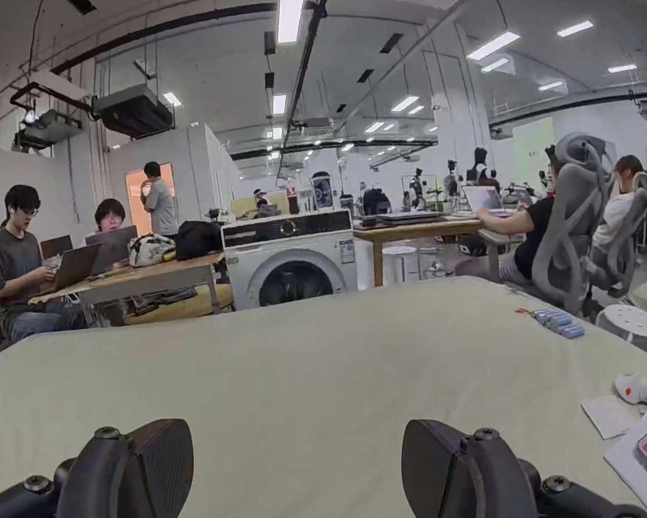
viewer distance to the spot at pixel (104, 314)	138.8 cm
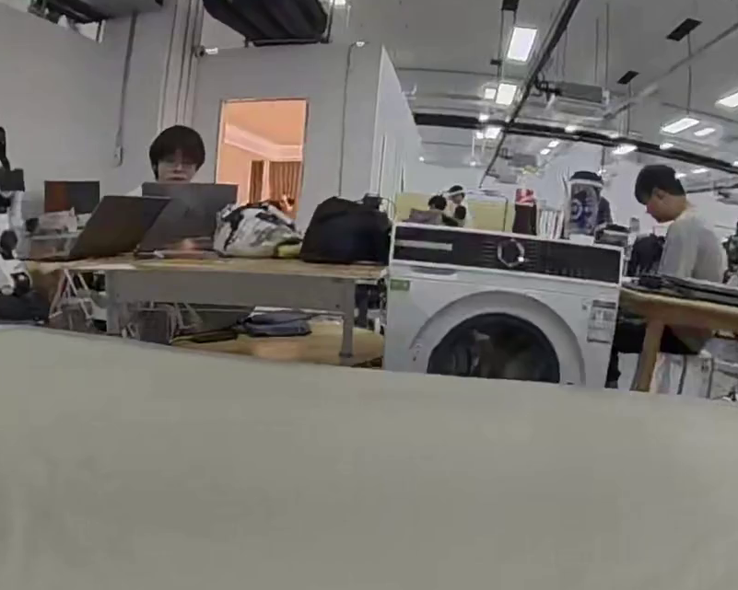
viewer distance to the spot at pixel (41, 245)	403.0 cm
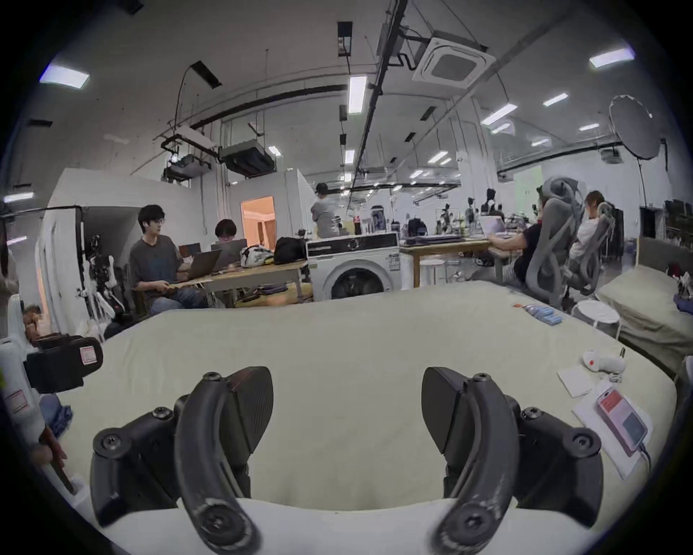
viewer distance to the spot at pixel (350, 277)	133.3 cm
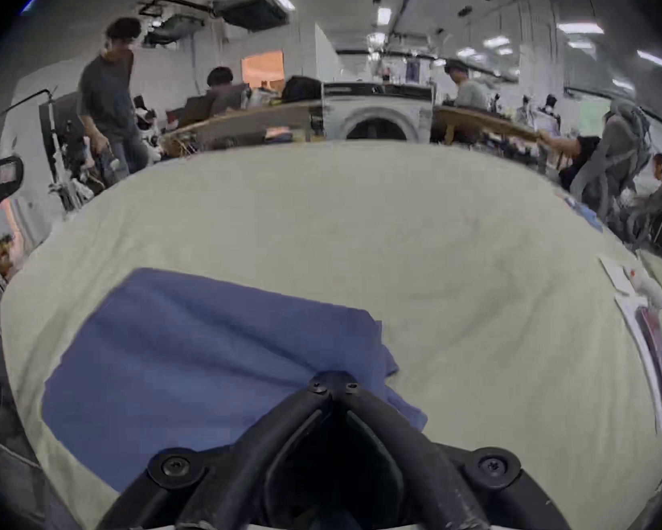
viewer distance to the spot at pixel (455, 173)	47.0 cm
